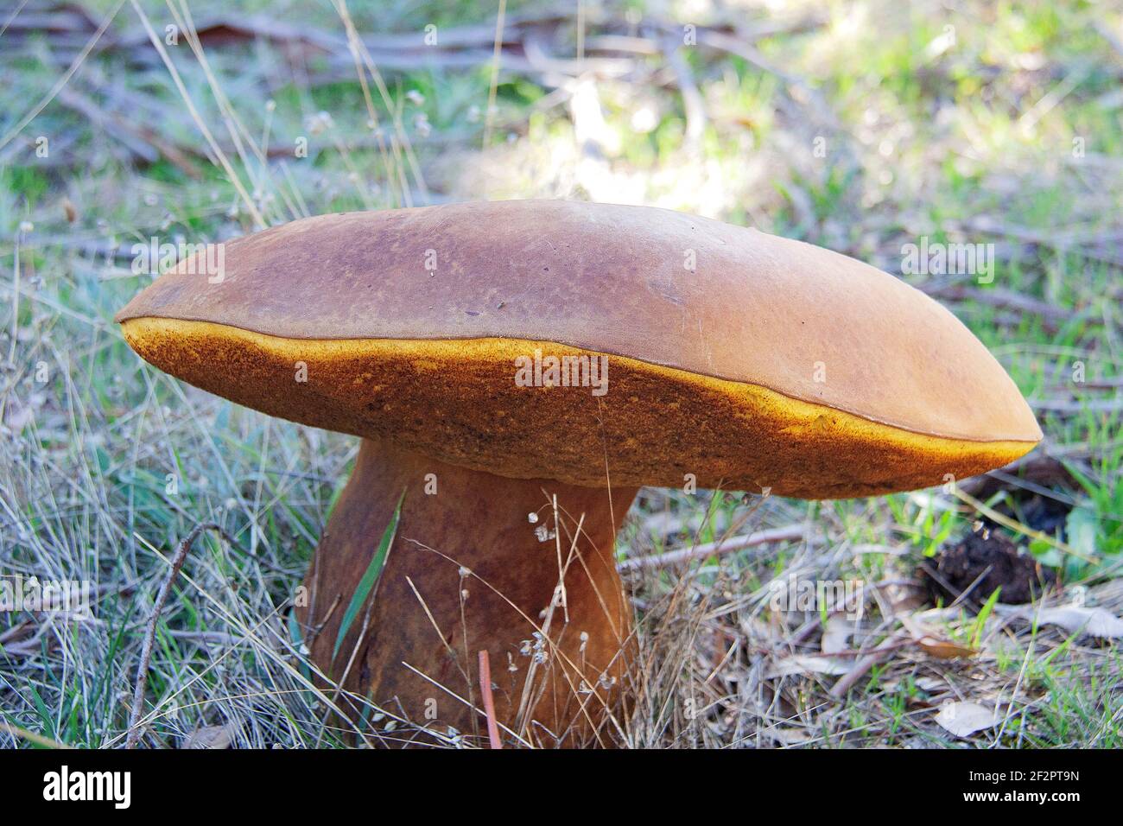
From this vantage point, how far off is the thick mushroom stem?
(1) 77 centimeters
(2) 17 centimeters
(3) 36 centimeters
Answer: 3
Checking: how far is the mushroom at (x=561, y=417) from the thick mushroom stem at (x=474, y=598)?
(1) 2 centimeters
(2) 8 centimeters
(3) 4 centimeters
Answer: 2
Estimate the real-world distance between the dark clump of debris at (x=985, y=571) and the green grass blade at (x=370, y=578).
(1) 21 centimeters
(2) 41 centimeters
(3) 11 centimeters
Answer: 1
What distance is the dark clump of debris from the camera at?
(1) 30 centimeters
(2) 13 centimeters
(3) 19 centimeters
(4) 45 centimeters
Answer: 4
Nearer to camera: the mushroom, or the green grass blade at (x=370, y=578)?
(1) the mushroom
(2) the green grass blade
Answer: 1
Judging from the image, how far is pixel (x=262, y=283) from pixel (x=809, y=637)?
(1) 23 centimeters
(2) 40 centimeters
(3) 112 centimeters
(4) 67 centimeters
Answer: 1
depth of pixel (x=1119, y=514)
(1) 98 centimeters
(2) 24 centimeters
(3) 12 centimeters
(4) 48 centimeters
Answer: 4
